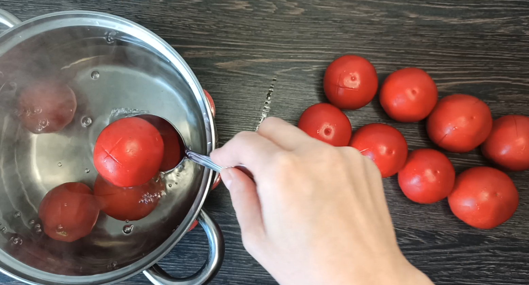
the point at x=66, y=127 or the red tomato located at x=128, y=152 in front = the red tomato located at x=128, y=152
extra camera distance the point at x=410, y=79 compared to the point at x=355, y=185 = 14 cm
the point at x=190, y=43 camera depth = 41 cm
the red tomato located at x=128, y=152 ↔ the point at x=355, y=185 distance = 19 cm
